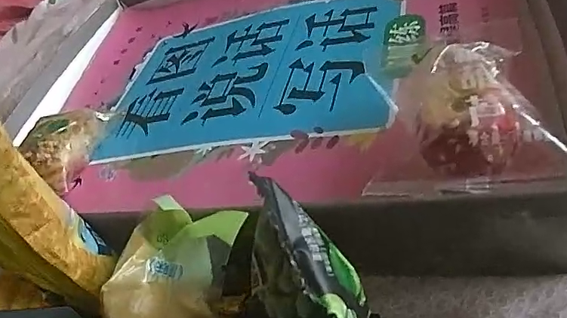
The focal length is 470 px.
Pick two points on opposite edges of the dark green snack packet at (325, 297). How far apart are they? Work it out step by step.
Actual span ≈ 2.4 cm
Edges: (267, 315), (362, 286)
Span in pixels = √((362 − 267)² + (315 − 286)²) = 99 px
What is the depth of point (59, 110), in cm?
27.9
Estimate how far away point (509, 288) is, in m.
0.12
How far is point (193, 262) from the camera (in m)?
0.11
